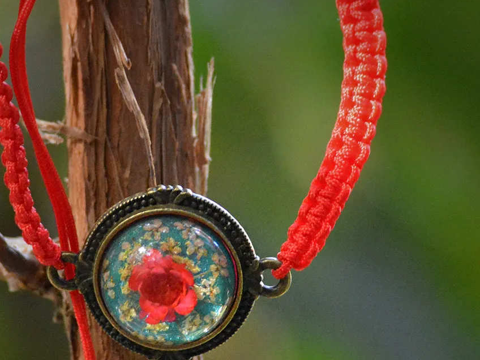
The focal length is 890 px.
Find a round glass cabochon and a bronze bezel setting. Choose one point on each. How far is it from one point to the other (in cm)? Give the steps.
Round glass cabochon: at (167, 281), depth ≈ 11.8 cm
Bronze bezel setting: at (191, 212), depth ≈ 11.7 cm
Difference across the image ≈ 1.0 cm
Depth difference = 11.8 - 11.7 = 0.1 cm
Straight-line distance = √(difference across the image² + depth difference²) = √(1.0² + 0.1²) = 1.0 cm
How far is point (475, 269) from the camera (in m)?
0.147
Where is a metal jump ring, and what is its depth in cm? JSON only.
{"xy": [59, 278], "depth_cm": 11.9}
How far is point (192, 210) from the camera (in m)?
0.117
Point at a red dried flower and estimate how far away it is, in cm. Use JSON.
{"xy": [163, 288], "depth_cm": 11.8}
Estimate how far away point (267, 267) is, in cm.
11.9
